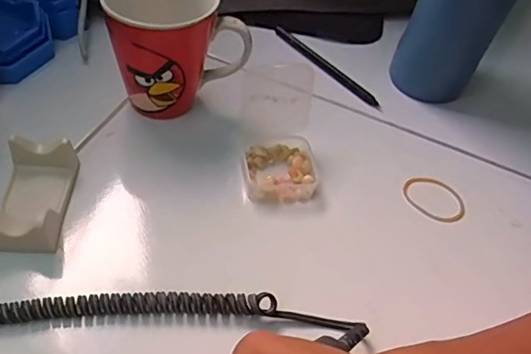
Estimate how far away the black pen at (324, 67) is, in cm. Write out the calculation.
Edge pixels: (274, 28), (380, 107)
Actual size parallel to the image plane ≈ 12.7 cm
Size in the image = sqrt((380 - 274)^2 + (107 - 28)^2) = 132 px
Focal length ≈ 520 px
Depth = focal length * actual size / size in the image = 520 * 12.7 / 132 = 50.0 cm
